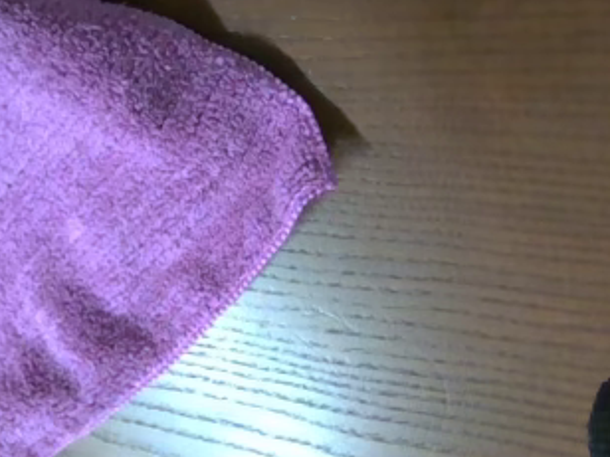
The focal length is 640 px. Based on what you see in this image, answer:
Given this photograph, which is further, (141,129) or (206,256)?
(206,256)

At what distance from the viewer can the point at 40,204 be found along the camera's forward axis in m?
0.204

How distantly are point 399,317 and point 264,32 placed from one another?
0.100 meters

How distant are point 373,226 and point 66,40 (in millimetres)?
106

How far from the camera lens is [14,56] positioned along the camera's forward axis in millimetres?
167

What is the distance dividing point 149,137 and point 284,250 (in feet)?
0.195

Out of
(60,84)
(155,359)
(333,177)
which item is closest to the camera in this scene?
(60,84)

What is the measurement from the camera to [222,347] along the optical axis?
0.226m

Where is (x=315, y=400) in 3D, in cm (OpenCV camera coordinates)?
(0.3, 5.9, 22.4)

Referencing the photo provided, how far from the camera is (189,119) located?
18.3 centimetres

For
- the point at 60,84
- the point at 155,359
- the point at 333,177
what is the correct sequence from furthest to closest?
the point at 155,359 > the point at 333,177 > the point at 60,84

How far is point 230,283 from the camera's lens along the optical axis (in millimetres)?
207

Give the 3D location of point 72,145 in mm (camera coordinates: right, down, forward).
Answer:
(-70, -25, 187)

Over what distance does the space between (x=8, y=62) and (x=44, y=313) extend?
9.4cm

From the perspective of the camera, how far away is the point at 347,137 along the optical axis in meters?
0.199

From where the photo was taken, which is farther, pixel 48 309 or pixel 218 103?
pixel 48 309

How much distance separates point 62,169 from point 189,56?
0.174 ft

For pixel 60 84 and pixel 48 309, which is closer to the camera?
pixel 60 84

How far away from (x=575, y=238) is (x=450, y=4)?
0.077m

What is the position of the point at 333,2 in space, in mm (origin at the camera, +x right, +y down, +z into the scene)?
(8, -68, 190)

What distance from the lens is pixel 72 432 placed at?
23.1 centimetres

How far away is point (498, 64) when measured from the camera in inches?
7.29

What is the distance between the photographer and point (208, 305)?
0.212 m
